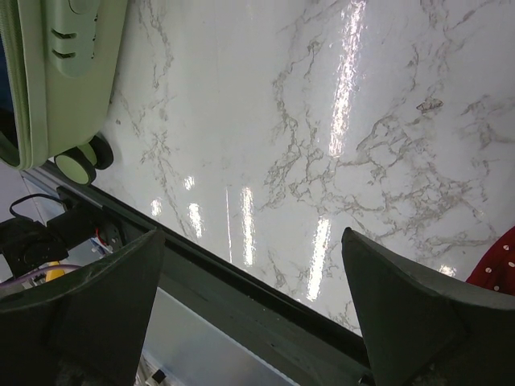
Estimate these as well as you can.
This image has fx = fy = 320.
**If the gripper sweeps from the far right of the camera view to the far left, does it pass the caster wheel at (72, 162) before or after passing its current position?**
After

**To remove the caster wheel from the shot by discarding one half, right or left, which half goes?**
Left

